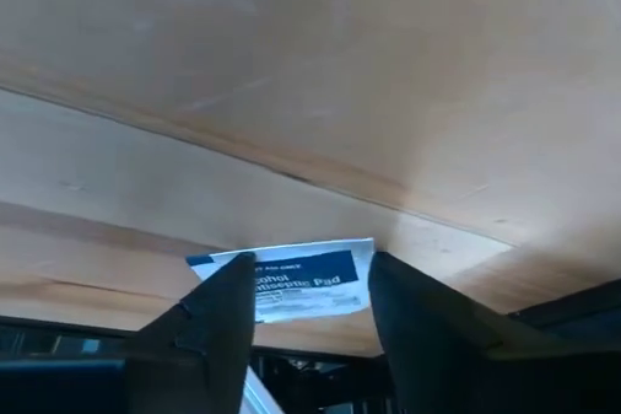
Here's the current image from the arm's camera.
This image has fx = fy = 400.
gripper advance to level with the wipe packet - 0.011 metres
